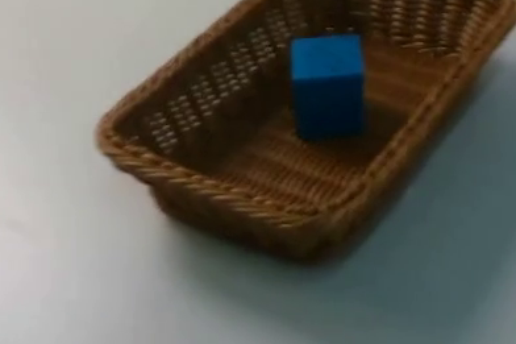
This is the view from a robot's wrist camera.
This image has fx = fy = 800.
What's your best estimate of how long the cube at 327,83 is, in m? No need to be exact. Approx. 0.07 meters
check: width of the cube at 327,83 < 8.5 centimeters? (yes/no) Yes
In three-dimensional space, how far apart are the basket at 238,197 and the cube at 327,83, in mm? Approx. 129 millimeters
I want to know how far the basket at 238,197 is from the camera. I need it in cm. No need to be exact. Approx. 46 centimeters
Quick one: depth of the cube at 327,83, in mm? Approx. 547 millimeters
